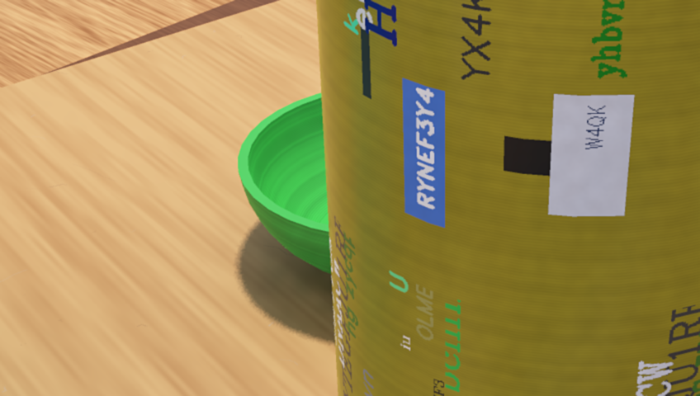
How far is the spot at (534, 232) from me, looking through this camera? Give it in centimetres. Along the camera's viewing axis, the spot at (534, 232) is 20.4 centimetres out.
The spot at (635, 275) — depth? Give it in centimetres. From the look of it, the spot at (635, 275) is 20.7 centimetres from the camera.
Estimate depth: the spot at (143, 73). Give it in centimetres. The depth of the spot at (143, 73) is 51.0 centimetres.
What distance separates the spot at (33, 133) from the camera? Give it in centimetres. Seen from the camera, the spot at (33, 133) lies at a depth of 47.3 centimetres.
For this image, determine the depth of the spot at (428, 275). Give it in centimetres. The estimated depth of the spot at (428, 275) from the camera is 21.7 centimetres.
